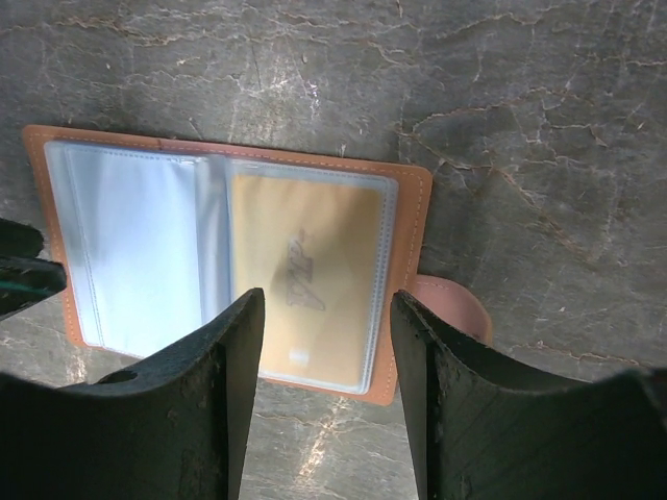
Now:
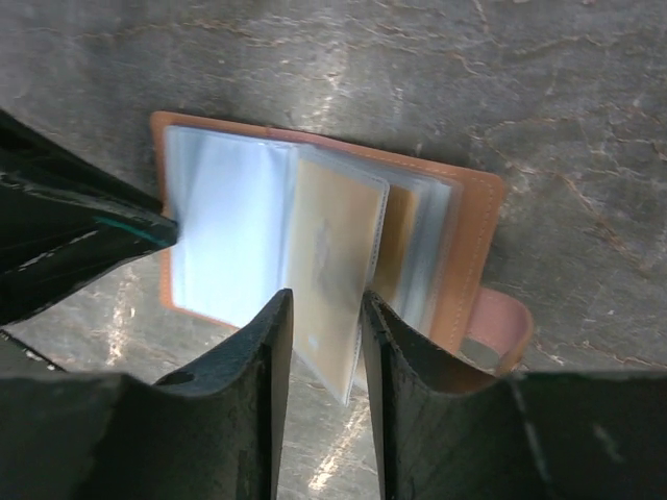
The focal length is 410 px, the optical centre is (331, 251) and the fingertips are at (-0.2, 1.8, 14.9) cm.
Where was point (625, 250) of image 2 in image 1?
[571, 243]
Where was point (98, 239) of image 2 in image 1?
out of view
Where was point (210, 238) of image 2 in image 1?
[122, 266]
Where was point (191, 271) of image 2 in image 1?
[107, 306]
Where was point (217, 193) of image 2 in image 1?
[126, 216]
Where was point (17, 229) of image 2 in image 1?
out of view
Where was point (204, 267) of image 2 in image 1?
[122, 300]
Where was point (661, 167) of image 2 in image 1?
[599, 152]
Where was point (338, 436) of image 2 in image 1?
[295, 464]
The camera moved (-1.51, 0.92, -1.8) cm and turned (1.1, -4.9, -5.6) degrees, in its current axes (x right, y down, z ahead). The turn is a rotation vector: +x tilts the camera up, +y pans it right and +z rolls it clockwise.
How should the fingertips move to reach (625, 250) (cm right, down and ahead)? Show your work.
In image 1: (571, 243)
Lens distortion: small
Corrected for the turn = (571, 243) rotated by (-1.1, 4.9, 5.6) degrees = (620, 277)
Disparity in y = 277 - 250 = 27 px
Pixels from centre = 277 - 251 = 26 px
Depth = (focal length × move down - pixels from centre × move ahead) / disparity = (410 × 0.92 - 26 × (-1.8)) / 27 = (377.2 - (-46.8)) / 27 = 424 / 27 = 15.7 cm
Right of the camera = (x - centre x) × depth / focal length = (625 - 331) × 15.7 / 410 = 11.3 cm
Down from the camera = (y - centre y) × depth / focal length = (250 - 251) × 15.7 / 410 = 0.0 cm
From the fingertips = (right, down, depth) - fingertips = (11.3, 0.0, 15.7) - (-0.2, 1.8, 14.9) = (11.5, -1.8, 0.8) cm
Would the fingertips close on that exact spot? no
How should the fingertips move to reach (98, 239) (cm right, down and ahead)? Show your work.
In image 1: out of view, so can't triangulate
Estimated depth ≈ 16.8 cm
Right of the camera ≈ -9.7 cm
Down from the camera ≈ -0.5 cm
From the fingertips = (right, down, depth) - fingertips = (-9.7, -0.5, 16.8) - (-0.2, 1.8, 14.9) = (-9.5, -2.3, 1.9) cm
Would the fingertips close on that exact spot? no
